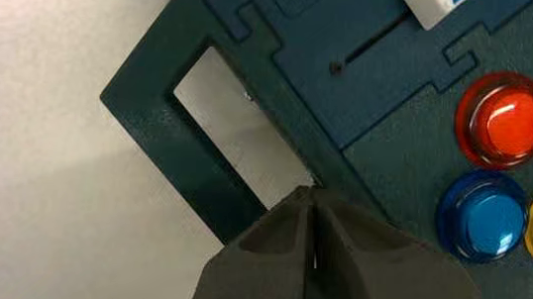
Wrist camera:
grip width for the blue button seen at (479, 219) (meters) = 0.03
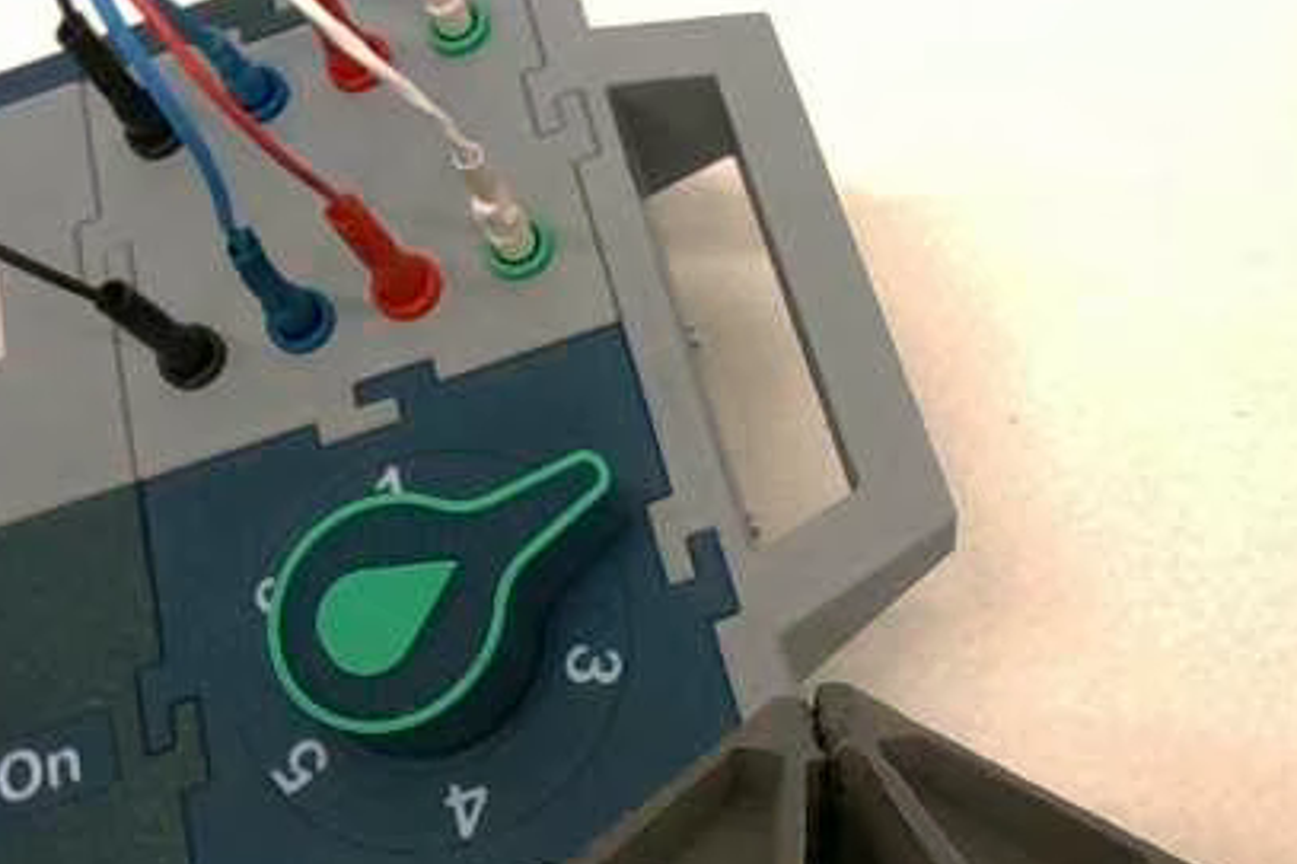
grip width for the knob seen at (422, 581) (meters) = 0.05
